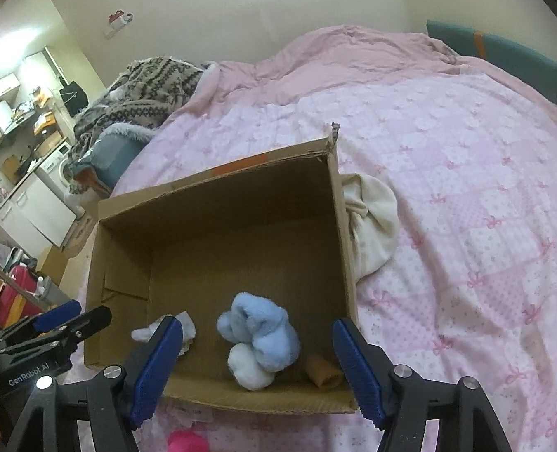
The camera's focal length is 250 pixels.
[request] Depth to point 123,331, please.
[reply] 261 millimetres
[request] How much distance separates the camera from point 265,139?
[reply] 607 millimetres
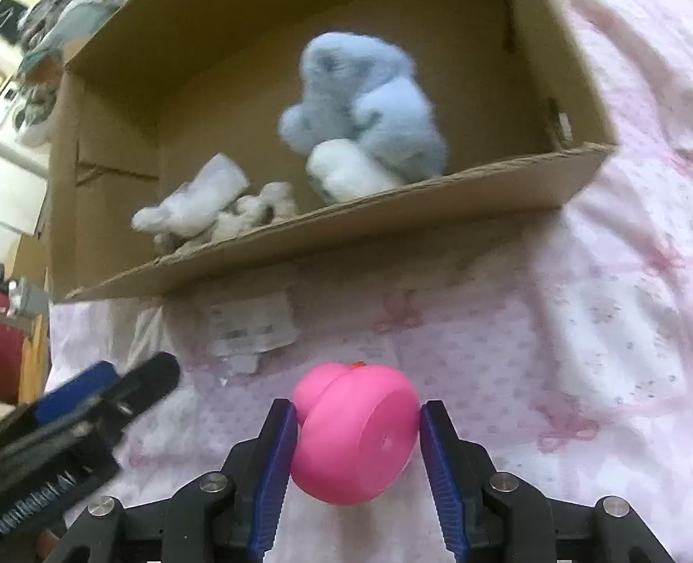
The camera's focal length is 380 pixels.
[request] Depth to point 60,270, please.
[reply] 194 millimetres
[request] How much distance separates the camera from point 502,356?
[reply] 146 millimetres
